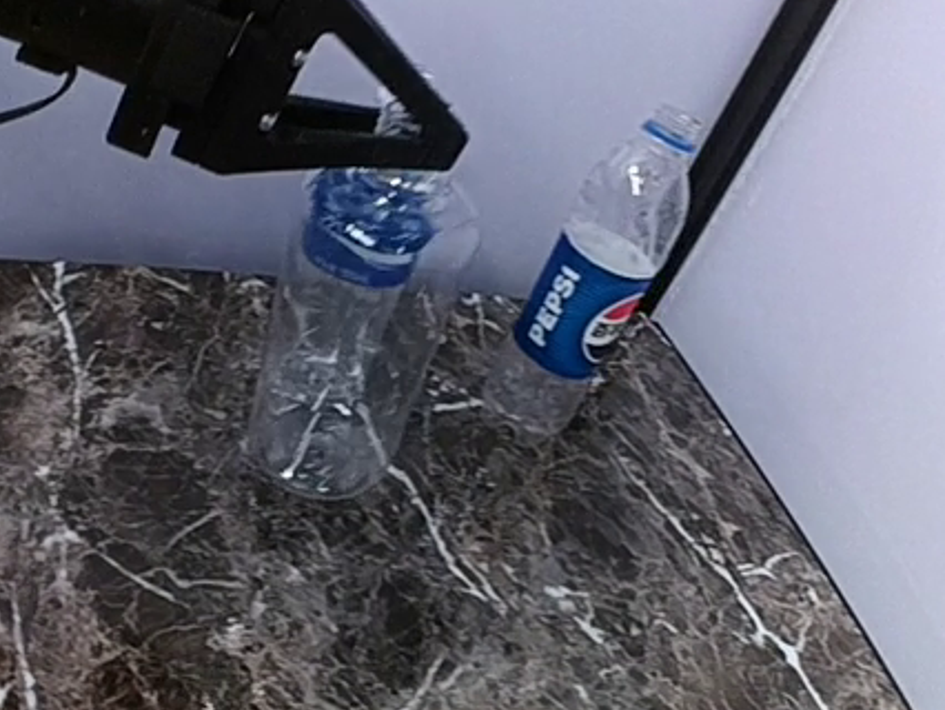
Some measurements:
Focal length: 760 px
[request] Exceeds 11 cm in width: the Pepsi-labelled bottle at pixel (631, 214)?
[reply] nope
